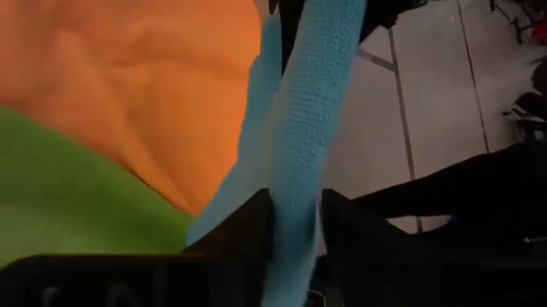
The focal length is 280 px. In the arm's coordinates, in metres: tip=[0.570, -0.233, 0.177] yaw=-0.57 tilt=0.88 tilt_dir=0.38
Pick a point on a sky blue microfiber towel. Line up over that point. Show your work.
Sky blue microfiber towel: pixel (295, 101)
Where the gripper would land: (301, 204)
Offset right in the image ≈ -0.011 m
Offset up in the image ≈ 0.036 m
Image right, in the arm's axes = (cos(yaw), sin(yaw)) = (cos(-0.57), sin(-0.57)) = (0.842, -0.540)
Image up, in the arm's axes = (-sin(yaw), cos(yaw)) = (0.540, 0.842)
Move = offset right * image right + offset up * image up = -0.011 * (0.842, -0.540) + 0.036 * (0.540, 0.842) = (0.010, 0.036) m
Goal = tip + move = (0.570, -0.233) + (0.010, 0.036) = (0.580, -0.197) m
Distance to move = sqrt(0.010^2 + 0.036^2) = 0.037 m
Lined up before moving (within 0.02 m)? 0.037 >= 0.02, so no
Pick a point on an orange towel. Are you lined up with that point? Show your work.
Orange towel: pixel (126, 69)
Where the gripper would land: (301, 204)
Offset right in the image ≈ -0.062 m
Offset up in the image ≈ 0.128 m
Image right, in the arm's axes = (cos(yaw), sin(yaw)) = (cos(-0.57), sin(-0.57)) = (0.842, -0.540)
Image up, in the arm's axes = (-sin(yaw), cos(yaw)) = (0.540, 0.842)
Move = offset right * image right + offset up * image up = -0.062 * (0.842, -0.540) + 0.128 * (0.540, 0.842) = (0.017, 0.141) m
Goal = tip + move = (0.570, -0.233) + (0.017, 0.141) = (0.587, -0.092) m
Distance to move = sqrt(0.017^2 + 0.141^2) = 0.142 m
Lined up (within 0.02 m)? 0.142 >= 0.02, so no
